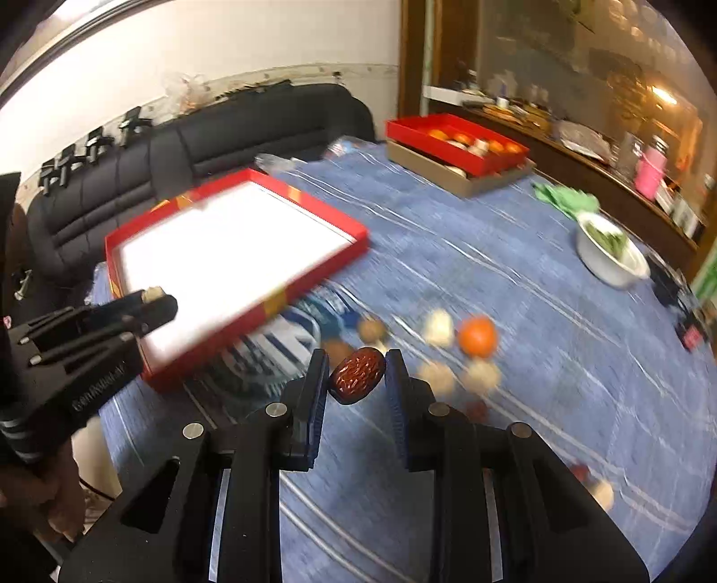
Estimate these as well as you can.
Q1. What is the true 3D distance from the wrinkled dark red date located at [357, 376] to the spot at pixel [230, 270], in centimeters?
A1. 21.8 centimeters

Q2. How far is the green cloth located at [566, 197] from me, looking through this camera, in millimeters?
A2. 411 millimeters

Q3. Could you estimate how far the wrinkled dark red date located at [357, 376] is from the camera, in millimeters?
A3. 110 millimeters

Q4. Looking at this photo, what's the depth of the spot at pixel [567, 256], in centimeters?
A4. 31.3 centimeters

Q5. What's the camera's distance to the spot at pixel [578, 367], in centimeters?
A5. 19.5 centimeters

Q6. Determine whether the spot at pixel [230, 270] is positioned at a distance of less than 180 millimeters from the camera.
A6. No

